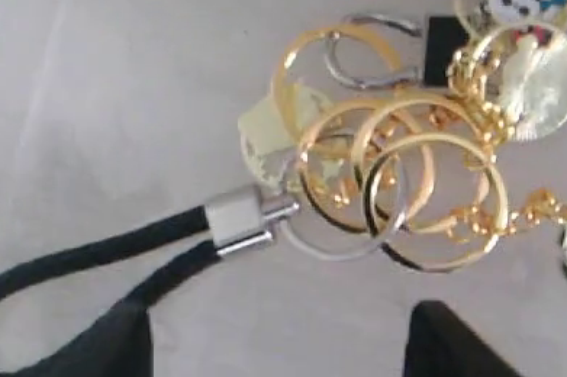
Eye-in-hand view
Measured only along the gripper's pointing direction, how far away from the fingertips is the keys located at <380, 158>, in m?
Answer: 0.041 meters or so.
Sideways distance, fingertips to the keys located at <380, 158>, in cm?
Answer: Estimate: 2.2 centimeters to the right.
